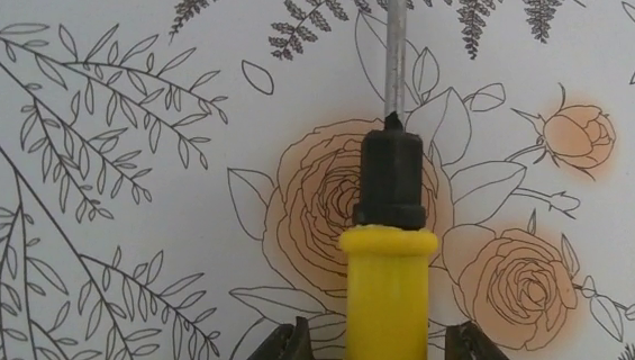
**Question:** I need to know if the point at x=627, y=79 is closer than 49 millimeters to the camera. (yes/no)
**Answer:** No

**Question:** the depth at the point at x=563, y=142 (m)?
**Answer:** 0.111 meters

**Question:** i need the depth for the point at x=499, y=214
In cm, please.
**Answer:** 10.7 centimeters

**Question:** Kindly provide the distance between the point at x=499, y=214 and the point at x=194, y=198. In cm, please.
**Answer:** 6.6 centimeters

